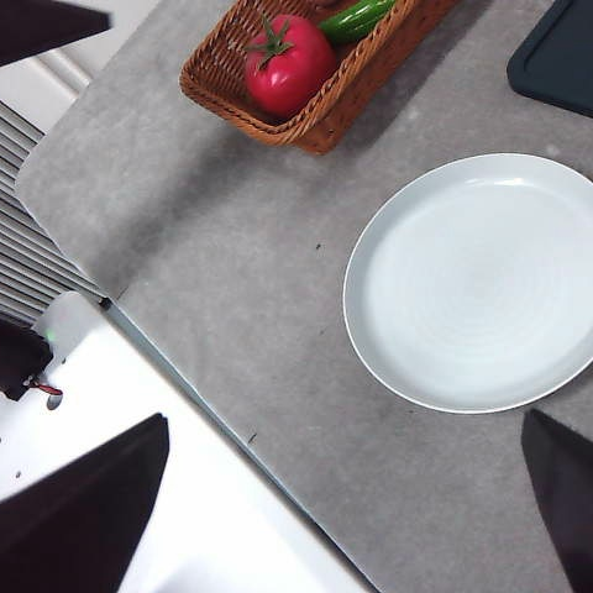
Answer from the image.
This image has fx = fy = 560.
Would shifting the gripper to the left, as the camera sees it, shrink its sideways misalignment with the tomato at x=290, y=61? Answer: yes
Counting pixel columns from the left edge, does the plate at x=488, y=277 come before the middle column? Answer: no
